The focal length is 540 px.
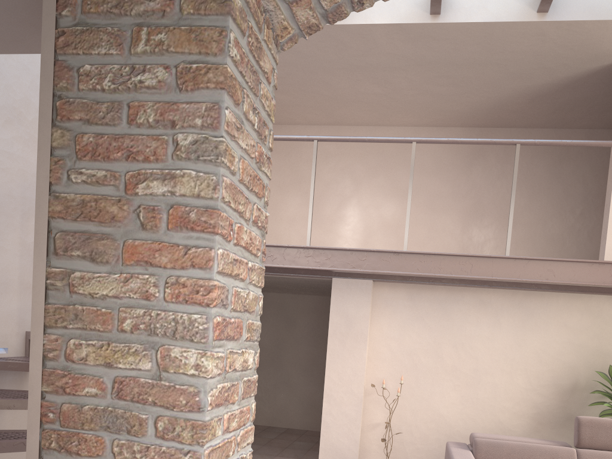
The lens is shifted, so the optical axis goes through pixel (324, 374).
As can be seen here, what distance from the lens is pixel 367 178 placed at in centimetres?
725

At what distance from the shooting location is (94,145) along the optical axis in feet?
4.05

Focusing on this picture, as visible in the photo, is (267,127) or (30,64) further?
(30,64)

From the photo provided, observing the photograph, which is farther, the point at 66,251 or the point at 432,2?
the point at 432,2

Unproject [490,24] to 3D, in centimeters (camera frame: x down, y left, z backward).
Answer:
(-306, -145, -474)

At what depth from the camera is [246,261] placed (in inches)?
55.8

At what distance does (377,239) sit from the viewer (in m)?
7.27

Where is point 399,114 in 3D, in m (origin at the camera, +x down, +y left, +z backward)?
(-3.24, -0.94, -6.76)

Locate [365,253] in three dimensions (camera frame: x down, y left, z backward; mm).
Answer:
(-1070, -365, -4810)

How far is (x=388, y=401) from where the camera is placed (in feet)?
18.2

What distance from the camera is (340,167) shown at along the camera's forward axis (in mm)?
7297

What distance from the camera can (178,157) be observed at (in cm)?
121

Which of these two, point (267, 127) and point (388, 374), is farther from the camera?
point (388, 374)

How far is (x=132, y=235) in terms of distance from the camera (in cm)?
124

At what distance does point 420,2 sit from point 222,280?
4788mm

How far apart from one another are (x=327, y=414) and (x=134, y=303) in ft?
14.1

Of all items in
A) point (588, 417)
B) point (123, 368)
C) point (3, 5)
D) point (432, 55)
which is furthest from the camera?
point (432, 55)

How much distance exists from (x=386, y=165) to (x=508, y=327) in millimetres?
3129

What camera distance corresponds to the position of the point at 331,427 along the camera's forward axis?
548 cm

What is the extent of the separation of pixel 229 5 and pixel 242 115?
221 mm

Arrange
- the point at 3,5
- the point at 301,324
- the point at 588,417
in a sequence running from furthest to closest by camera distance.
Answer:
the point at 301,324 > the point at 588,417 > the point at 3,5

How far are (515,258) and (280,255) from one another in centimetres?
205

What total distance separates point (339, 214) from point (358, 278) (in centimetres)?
217
